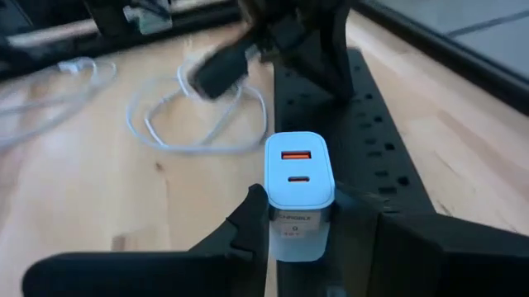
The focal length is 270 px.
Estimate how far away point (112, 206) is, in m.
0.221
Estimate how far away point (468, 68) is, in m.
0.275
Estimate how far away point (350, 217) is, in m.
0.081
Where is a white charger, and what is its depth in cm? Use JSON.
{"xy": [298, 170], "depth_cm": 10.4}
